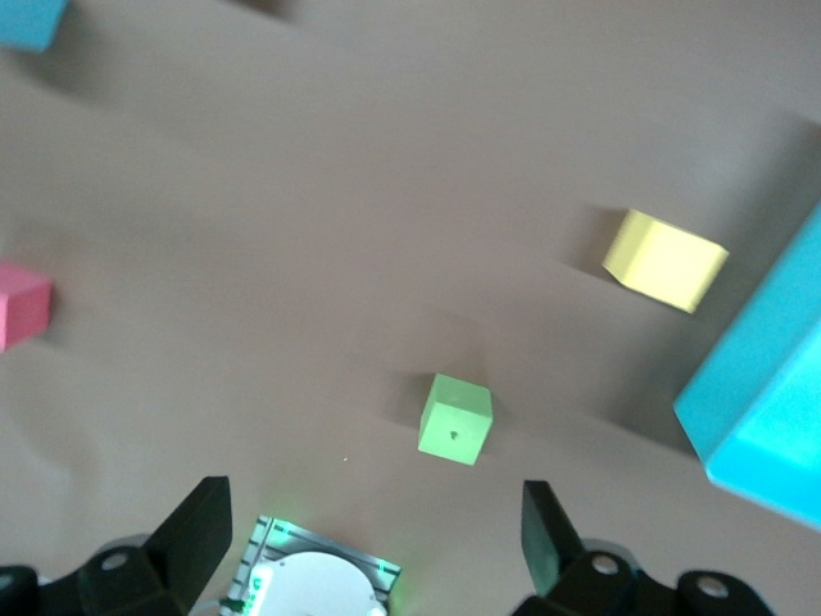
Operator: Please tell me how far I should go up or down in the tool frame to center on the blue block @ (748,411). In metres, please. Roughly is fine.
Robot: The gripper should go 0.06 metres down.
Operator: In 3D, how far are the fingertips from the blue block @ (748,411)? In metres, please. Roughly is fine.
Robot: Distance is 0.40 metres.
